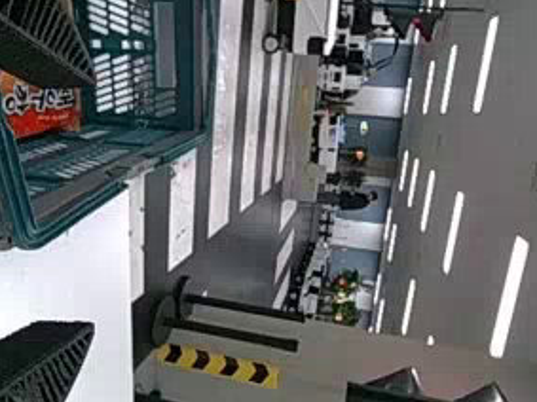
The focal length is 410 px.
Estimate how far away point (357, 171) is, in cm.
1286.2
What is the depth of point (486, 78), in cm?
551.6
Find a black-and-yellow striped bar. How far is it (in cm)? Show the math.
Location: (247, 372)
Edges: (158, 352), (278, 378)
Size in pixels = √((278 - 158)² + (378 - 352)²) = 123 px
Physical size ≈ 78.7 cm
Distance from the camera = focal length · physical size / size in pixels = 410 · 78.7 / 123 = 262.3 cm
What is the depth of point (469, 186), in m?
5.636
